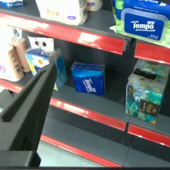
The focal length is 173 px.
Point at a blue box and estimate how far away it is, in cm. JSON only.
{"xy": [87, 77], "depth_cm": 80.1}
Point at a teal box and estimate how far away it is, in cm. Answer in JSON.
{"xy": [145, 94], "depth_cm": 62.3}
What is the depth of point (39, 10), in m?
0.54
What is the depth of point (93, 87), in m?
0.85
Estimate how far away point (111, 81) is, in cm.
93.7
